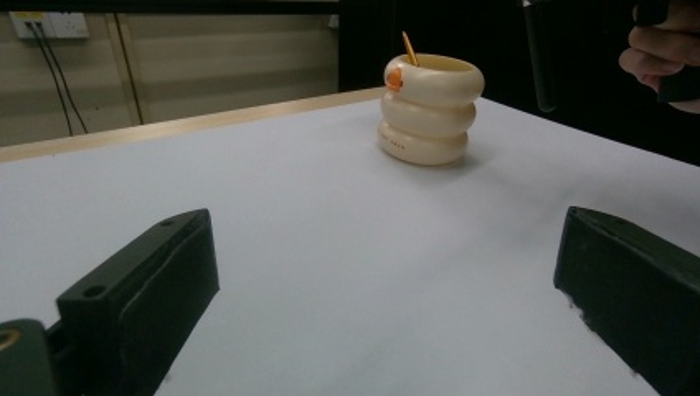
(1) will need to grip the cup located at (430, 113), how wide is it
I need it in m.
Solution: 0.094
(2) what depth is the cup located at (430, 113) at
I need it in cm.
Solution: 34.9
